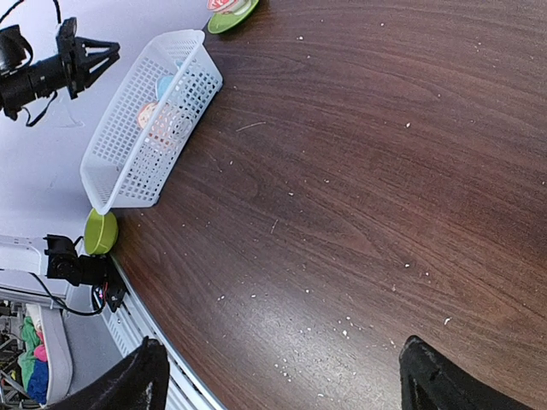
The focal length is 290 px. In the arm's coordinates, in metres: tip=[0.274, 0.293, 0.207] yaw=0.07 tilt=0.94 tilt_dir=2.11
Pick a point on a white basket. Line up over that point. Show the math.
White basket: at (128, 161)
Spot straight below the gripper: (391, 325)
Gap right in the picture ≈ -0.316 m
Gap up in the picture ≈ 0.226 m
Picture right, in the arm's axes = (cos(yaw), sin(yaw)) = (cos(0.07), sin(0.07)) = (0.998, 0.070)
Picture up, in the arm's axes = (-sin(yaw), cos(yaw)) = (-0.070, 0.998)
Move = gap right × picture right + gap up × picture up = -0.316 × (0.998, 0.070) + 0.226 × (-0.070, 0.998) = (-0.331, 0.203) m
Target = tip + move = (0.274, 0.293) + (-0.331, 0.203) = (-0.057, 0.496) m
Distance to move = √((-0.331)² + 0.203²) = 0.388 m
Lined up before moving (within 0.02 m)? 0.388 ≥ 0.02, so no
